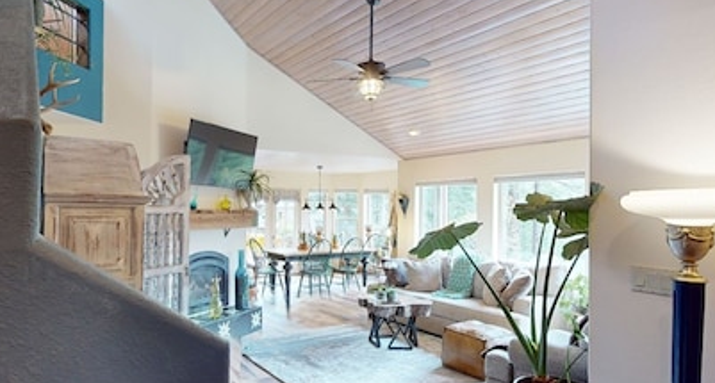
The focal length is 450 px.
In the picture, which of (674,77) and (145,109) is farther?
(145,109)

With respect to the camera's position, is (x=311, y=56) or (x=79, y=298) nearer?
(x=79, y=298)

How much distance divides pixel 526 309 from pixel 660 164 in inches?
145

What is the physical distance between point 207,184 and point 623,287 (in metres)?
4.44

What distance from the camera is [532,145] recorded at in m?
6.42

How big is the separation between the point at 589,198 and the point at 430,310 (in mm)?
3864

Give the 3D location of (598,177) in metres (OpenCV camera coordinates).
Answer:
(1.11, -0.06, 2.14)

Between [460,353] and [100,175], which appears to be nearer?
[100,175]

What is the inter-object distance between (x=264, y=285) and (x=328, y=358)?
3.57 metres

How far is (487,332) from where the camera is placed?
4.38 meters

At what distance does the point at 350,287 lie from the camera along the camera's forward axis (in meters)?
8.49

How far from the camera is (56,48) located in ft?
12.8

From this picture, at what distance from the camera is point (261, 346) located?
5.05 m

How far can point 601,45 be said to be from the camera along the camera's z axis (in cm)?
215

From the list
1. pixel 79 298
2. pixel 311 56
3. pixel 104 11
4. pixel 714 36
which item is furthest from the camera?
pixel 311 56

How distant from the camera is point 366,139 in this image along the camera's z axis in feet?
24.5

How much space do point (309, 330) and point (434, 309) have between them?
1622 mm

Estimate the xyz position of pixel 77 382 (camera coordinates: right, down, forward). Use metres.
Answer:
(-0.28, 0.19, 0.44)

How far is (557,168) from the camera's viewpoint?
6.11m

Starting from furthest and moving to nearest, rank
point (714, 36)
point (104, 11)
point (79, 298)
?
point (104, 11)
point (714, 36)
point (79, 298)

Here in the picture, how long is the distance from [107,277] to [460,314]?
549 cm

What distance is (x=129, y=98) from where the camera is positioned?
4.57 meters

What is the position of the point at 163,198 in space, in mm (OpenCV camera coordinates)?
(-1888, 72, 4288)
